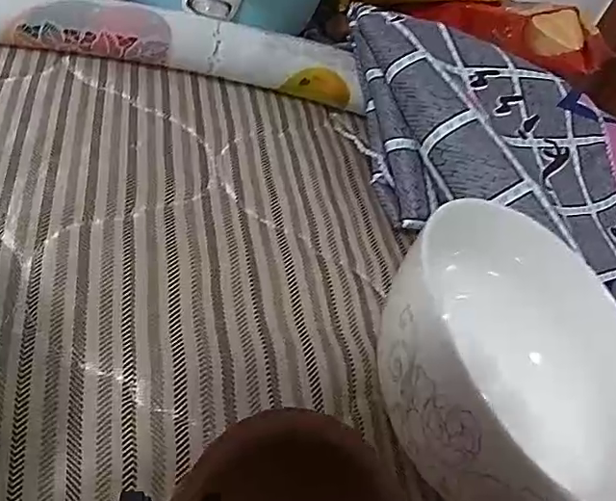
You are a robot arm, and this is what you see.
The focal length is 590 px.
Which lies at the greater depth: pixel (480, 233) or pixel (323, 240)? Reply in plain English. As for pixel (480, 233) and pixel (323, 240), the farther away is pixel (323, 240).
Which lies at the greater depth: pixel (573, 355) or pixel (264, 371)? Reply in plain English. As for pixel (573, 355) and pixel (264, 371), the farther away is pixel (573, 355).
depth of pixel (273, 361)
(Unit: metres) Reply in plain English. From where the picture was taken, pixel (273, 361) is about 0.203 m away.
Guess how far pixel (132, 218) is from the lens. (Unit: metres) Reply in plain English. Pixel (132, 218) is at a depth of 0.220 m.
